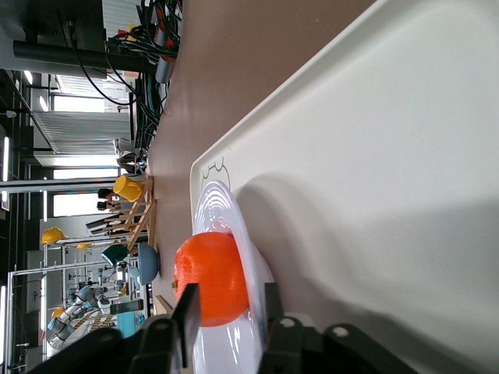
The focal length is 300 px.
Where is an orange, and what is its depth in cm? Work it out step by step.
Position in the image: (207, 259)
Endpoints: (199, 233), (217, 325)
Size in pixels = sqrt((217 - 199)^2 + (325 - 233)^2) = 94 px
Physical size: about 6.5 cm
Depth = focal length * physical size / size in pixels = 300 * 6.5 / 94 = 20.7 cm
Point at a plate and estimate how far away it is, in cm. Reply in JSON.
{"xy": [231, 347], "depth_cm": 25.7}
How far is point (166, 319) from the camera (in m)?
0.120
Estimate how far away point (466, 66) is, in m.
0.093
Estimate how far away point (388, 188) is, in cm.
12.4
